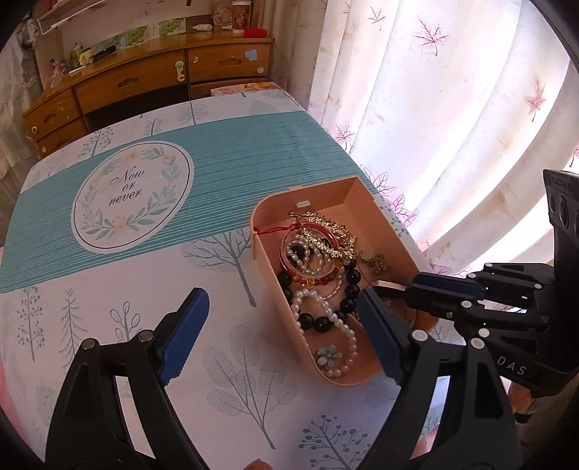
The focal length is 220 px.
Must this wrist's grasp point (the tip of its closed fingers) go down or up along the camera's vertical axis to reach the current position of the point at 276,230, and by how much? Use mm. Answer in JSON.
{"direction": "up", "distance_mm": 31}

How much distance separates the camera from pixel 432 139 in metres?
0.312

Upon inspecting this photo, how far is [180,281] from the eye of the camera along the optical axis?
0.194 metres

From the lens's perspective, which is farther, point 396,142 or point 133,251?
point 396,142

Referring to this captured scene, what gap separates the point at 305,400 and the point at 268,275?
11.9 centimetres

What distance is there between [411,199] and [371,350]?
38.1 centimetres

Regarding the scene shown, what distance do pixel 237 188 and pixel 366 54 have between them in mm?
423

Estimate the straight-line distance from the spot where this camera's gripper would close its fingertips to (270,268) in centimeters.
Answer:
3.6

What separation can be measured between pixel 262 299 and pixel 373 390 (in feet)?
0.468

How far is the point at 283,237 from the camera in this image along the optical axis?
0.207 meters

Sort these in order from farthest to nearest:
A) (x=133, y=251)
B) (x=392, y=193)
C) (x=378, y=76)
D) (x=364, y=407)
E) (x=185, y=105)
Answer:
1. (x=392, y=193)
2. (x=185, y=105)
3. (x=378, y=76)
4. (x=133, y=251)
5. (x=364, y=407)

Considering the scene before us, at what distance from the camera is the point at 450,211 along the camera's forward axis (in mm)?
288

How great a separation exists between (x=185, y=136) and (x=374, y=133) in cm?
36.3

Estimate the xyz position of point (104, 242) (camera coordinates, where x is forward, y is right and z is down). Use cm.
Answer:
(20.0, -21.4, 1.8)

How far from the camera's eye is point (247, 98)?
40.8cm

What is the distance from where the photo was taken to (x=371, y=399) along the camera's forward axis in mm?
149

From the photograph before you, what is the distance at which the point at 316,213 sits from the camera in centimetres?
24.5

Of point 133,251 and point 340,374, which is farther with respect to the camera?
point 133,251

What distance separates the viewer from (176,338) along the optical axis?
0.072 metres

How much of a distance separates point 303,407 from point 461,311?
0.147 metres

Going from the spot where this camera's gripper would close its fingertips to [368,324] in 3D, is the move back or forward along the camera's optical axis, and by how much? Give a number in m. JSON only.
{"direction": "back", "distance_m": 0.033}

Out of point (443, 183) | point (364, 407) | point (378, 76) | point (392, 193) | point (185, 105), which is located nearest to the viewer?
point (364, 407)

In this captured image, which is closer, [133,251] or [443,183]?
[133,251]

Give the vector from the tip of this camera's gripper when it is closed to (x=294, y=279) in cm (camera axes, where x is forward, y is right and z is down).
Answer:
(5.9, 0.9, 1.1)

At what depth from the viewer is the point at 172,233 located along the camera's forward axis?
0.221 meters

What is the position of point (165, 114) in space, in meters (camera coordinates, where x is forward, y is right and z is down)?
(0.356, -0.236, -0.226)

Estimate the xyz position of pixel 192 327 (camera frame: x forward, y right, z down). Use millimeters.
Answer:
(88, -42, 46)
